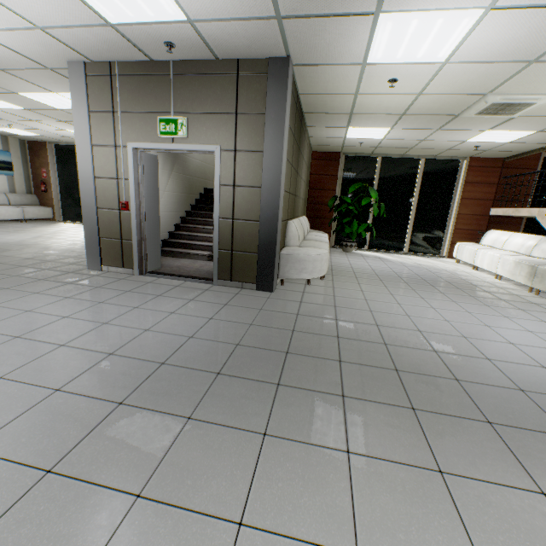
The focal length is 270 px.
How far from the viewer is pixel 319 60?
3.65 metres

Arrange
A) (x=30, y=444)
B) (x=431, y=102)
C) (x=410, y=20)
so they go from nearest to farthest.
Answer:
(x=30, y=444), (x=410, y=20), (x=431, y=102)

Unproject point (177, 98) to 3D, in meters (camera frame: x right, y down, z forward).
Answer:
(-1.42, -2.58, 4.04)

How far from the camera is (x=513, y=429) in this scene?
186 centimetres

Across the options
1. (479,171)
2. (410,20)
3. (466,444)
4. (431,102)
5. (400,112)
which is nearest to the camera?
(466,444)

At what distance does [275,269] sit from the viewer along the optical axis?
439 centimetres

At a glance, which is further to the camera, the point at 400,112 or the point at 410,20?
the point at 400,112

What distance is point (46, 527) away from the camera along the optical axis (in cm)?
114

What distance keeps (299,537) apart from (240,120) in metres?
4.38

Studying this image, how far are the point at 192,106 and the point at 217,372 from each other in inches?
149

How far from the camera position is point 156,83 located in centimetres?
404

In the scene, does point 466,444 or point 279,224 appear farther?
point 279,224

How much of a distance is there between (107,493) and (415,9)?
14.4ft

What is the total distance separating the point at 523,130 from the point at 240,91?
20.2 feet

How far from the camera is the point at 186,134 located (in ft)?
13.4

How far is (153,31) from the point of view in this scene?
327 cm

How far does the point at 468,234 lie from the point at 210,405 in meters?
10.4

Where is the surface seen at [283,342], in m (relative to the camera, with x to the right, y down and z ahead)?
(0.11, 0.72, 2.83)

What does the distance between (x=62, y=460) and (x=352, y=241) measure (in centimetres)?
867

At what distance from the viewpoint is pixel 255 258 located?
4.36 meters

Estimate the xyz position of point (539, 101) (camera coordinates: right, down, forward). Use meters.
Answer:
(4.20, -2.70, 4.30)

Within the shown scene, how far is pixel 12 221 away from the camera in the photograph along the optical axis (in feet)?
36.5

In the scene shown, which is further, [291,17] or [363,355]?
[291,17]
